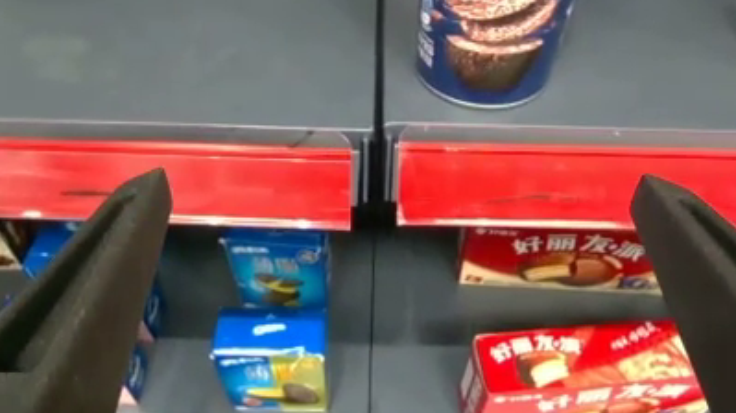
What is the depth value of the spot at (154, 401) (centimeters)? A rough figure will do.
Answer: 60 centimeters, roughly.
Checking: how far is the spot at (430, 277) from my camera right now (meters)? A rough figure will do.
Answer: Estimated at 0.71 meters.
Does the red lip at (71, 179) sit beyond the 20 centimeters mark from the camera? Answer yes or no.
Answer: yes
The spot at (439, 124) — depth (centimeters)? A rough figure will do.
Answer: Looks like 29 centimeters.
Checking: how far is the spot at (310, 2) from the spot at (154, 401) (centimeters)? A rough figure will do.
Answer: Close to 44 centimeters.
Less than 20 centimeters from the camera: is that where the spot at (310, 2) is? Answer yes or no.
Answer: no
